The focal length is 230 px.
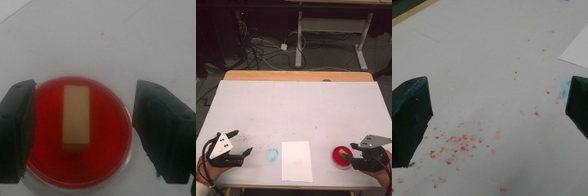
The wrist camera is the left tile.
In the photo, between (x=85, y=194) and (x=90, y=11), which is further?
(x=90, y=11)

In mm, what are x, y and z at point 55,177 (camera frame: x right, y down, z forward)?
(-26, 47, 135)

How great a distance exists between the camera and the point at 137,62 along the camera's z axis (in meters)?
0.198

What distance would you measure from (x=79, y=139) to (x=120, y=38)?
0.117 metres

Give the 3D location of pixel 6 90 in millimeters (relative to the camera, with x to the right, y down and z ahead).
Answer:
(-70, -6, 168)

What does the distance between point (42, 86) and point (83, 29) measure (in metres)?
0.075

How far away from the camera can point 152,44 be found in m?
0.209

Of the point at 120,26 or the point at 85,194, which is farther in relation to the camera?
the point at 120,26

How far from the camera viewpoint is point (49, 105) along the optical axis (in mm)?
155

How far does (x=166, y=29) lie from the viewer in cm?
21.9

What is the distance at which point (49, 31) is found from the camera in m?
0.198

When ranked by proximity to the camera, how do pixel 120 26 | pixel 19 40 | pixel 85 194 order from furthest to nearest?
pixel 120 26 → pixel 19 40 → pixel 85 194

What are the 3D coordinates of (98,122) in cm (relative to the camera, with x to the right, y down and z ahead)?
(0.0, 1.6, 15.5)

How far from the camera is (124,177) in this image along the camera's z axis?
156 mm

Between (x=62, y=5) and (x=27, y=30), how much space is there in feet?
0.146

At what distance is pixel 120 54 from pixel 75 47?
0.128 feet

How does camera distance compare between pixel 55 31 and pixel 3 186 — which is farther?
pixel 55 31

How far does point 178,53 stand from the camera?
0.209 metres

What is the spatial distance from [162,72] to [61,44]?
0.088 m

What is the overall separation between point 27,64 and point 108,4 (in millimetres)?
101

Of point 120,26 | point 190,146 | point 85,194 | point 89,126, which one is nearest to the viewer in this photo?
point 190,146

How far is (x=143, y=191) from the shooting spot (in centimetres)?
15.4

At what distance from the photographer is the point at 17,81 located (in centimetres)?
17.3
